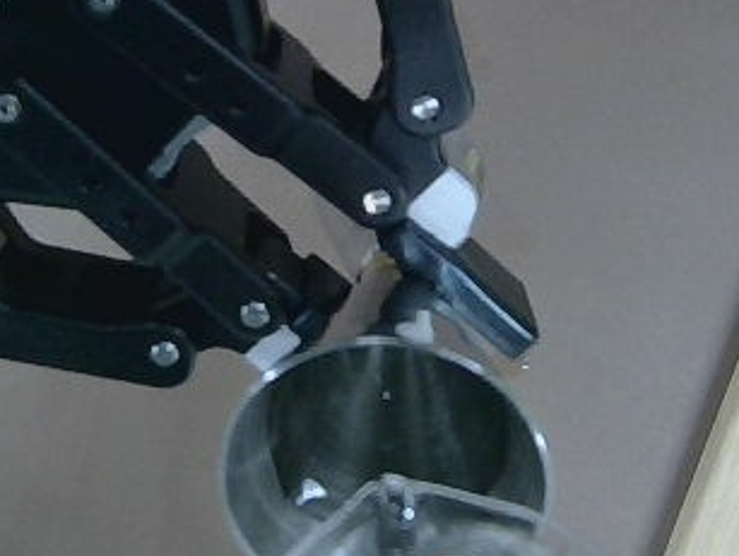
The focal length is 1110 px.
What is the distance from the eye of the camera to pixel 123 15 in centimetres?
18.2

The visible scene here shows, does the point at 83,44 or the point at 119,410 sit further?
the point at 119,410

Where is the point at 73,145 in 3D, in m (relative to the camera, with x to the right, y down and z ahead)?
(-0.052, -0.023, 0.191)

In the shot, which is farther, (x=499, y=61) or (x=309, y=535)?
(x=499, y=61)

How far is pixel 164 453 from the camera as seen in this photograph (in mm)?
480

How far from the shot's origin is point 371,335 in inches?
7.25

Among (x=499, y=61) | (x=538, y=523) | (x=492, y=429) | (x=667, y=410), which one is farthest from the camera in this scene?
(x=667, y=410)

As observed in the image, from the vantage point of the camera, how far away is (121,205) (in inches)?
7.79

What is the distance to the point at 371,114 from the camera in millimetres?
204

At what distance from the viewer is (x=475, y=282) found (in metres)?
0.216

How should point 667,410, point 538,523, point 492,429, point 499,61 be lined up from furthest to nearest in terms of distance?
point 667,410 > point 499,61 > point 492,429 > point 538,523

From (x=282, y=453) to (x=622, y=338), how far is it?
0.969 ft

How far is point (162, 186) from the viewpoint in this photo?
20.0 cm

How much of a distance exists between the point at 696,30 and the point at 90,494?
1.039ft

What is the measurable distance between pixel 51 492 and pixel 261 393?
338mm

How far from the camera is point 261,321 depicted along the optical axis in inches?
8.31

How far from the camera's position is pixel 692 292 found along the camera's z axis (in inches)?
17.84

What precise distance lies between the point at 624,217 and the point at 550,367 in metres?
0.069

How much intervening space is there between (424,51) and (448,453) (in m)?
0.069

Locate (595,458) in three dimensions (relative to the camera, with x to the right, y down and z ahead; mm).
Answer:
(94, 75, 473)

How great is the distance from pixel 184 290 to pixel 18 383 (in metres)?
0.291

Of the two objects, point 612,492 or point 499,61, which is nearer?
point 499,61

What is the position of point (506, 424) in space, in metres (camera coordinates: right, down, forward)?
(0.022, 0.023, 0.182)
